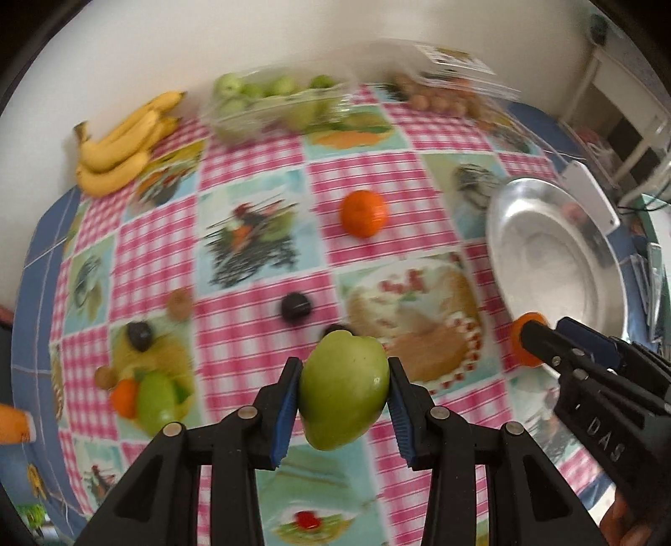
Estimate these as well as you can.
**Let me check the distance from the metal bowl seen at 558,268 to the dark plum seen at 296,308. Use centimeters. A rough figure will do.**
It's about 28 cm.

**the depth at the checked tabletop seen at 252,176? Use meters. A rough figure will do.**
Estimated at 0.24 m.

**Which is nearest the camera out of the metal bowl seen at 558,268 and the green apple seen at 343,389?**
The green apple.

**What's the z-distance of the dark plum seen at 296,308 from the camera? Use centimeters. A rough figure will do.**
The dark plum seen at 296,308 sits about 18 cm away.

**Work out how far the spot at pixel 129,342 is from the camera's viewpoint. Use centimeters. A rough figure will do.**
I'd estimate 17 cm.

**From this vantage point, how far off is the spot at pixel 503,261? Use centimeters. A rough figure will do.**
21 cm from the camera.

